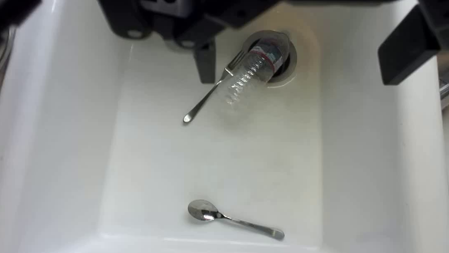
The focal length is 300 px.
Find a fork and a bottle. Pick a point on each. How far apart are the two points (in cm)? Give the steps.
Fork: at (225, 74), depth ≈ 32.9 cm
Bottle: at (265, 57), depth ≈ 31.6 cm
Offset in the image plane ≈ 4.5 cm
Depth offset = 32.9 − 31.6 = 1.3 cm
Distance = √(offset in the image plane² + depth offset²) = √(4.5² + 1.3²) = 4.7 cm
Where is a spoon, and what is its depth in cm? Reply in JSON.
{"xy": [210, 214], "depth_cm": 30.2}
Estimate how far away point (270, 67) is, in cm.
31.9
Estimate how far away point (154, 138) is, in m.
0.31
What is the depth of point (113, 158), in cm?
30.7
